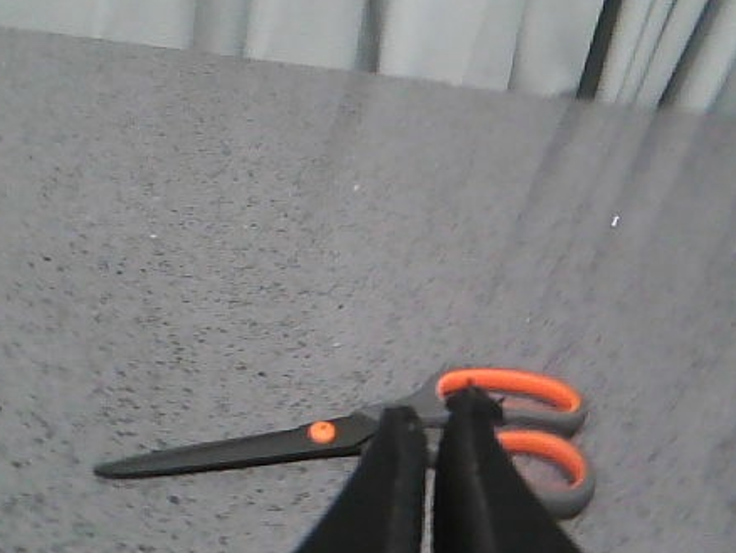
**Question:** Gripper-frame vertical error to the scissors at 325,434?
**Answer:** The gripper should go 11.1 cm down.

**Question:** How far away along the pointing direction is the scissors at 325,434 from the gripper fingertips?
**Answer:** 17.1 cm more.

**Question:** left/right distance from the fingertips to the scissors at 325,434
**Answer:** From here, 3.9 cm to the left.

